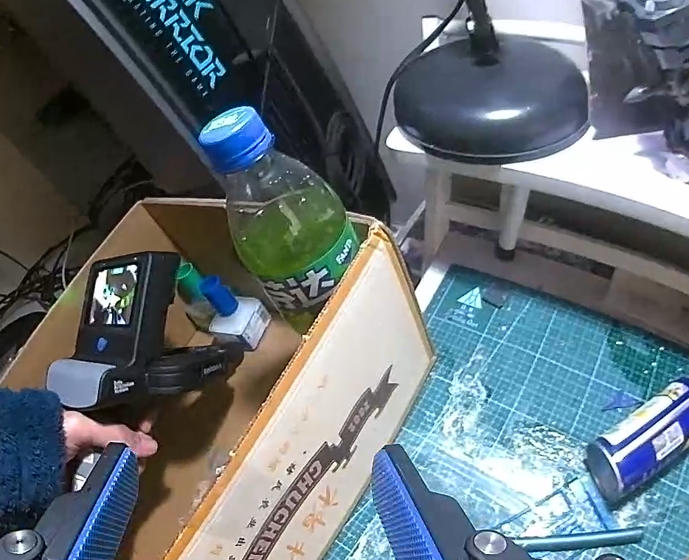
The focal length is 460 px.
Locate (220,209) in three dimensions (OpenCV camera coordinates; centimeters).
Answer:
(-9.5, -5.6, 34.4)

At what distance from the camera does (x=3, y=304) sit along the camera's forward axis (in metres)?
0.669

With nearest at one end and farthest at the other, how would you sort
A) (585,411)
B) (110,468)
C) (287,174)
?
(110,468)
(287,174)
(585,411)

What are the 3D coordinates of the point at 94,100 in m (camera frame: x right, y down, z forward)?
(-0.190, -0.152, 0.306)

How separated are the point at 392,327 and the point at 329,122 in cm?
21.0

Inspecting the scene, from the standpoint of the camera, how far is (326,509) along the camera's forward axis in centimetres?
27.2

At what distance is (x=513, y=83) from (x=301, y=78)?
18.8 cm

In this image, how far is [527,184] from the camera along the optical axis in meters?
0.272

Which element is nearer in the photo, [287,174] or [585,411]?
[287,174]

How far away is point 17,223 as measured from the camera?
688mm

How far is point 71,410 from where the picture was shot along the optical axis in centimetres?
23.1

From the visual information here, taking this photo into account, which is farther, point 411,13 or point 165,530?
point 411,13

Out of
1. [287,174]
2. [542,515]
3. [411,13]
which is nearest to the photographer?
[287,174]

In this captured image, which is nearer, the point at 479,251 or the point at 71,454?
the point at 71,454

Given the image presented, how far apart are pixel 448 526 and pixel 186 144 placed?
1.045ft

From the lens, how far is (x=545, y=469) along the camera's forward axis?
28.4 centimetres

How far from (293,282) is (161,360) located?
0.348 feet

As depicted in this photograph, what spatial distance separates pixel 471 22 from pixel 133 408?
1.156 ft

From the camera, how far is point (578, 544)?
237mm

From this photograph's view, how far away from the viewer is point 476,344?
0.366 metres

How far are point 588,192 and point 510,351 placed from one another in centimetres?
15.3

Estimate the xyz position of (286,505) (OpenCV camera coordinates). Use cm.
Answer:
(-2.9, 12.7, 23.4)

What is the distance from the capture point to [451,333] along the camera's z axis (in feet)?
1.246
